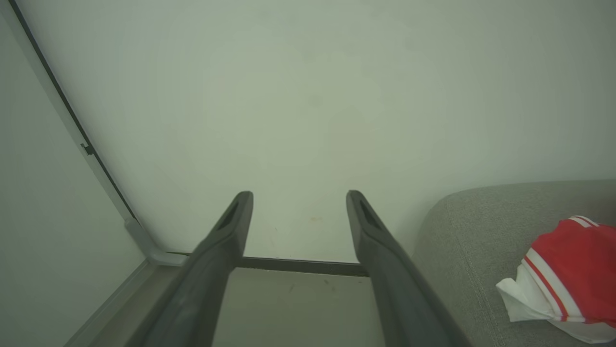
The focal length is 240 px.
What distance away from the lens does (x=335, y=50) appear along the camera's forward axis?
1.346ft

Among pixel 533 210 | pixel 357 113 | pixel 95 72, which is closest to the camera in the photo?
pixel 533 210

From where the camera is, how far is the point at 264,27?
1.379 ft

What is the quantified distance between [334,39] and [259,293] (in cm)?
67.5

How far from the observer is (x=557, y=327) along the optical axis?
7.59 inches

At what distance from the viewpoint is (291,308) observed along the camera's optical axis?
0.625 m

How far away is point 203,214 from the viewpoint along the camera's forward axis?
2.337 feet

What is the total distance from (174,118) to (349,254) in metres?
0.570

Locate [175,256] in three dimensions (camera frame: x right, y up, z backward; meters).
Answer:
(-0.458, -0.287, -0.805)

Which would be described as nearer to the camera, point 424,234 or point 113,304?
point 424,234

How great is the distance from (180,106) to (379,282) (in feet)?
1.984

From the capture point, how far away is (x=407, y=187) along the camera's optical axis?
0.502 m

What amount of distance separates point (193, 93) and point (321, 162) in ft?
1.079

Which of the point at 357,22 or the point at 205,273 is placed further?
the point at 357,22

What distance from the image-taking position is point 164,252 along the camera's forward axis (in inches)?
32.27

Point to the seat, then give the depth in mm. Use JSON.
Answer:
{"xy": [462, 240], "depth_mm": 325}

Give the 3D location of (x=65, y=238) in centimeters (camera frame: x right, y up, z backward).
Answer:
(-64.3, -17.3, -59.4)

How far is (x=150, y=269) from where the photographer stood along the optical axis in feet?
2.699
